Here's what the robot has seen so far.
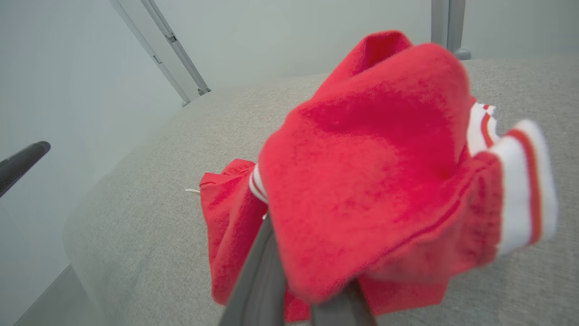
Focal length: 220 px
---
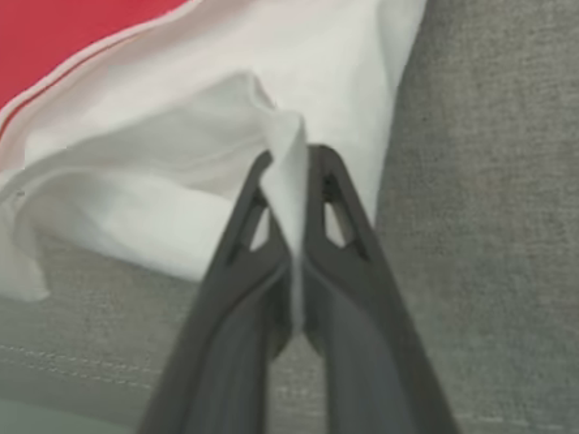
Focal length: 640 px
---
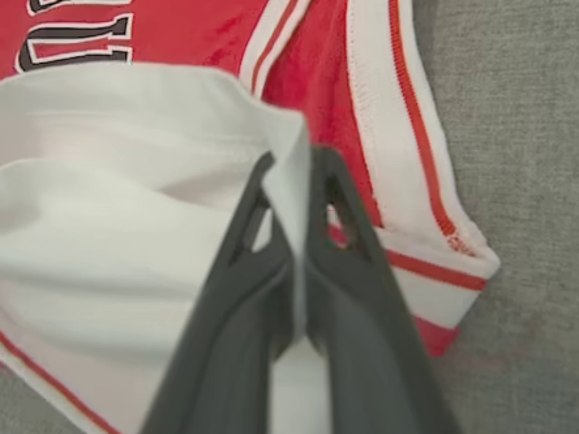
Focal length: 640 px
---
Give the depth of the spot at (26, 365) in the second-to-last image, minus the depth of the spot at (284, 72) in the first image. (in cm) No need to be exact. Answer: -57 centimeters.
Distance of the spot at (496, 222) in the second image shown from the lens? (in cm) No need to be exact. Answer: Around 13 centimeters.
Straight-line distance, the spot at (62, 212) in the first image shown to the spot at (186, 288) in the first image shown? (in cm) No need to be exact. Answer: Around 85 centimeters.
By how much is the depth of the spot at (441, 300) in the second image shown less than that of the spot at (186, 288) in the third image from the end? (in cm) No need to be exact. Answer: 5 centimeters.
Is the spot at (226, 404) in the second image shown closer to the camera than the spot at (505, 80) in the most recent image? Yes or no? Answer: Yes.
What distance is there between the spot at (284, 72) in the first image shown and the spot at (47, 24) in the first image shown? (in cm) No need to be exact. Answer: Around 76 centimeters.
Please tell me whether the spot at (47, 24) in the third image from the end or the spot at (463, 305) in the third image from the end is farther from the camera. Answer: The spot at (47, 24) in the third image from the end.
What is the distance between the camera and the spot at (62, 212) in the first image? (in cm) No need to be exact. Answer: Around 72 centimeters.
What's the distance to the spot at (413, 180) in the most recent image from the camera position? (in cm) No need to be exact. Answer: Around 17 centimeters.
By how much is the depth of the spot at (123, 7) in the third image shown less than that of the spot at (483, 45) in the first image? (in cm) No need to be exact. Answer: 23 centimeters.
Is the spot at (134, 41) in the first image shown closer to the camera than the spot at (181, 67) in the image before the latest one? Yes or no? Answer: No.
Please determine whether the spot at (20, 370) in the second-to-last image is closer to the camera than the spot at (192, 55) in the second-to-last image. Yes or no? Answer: No.
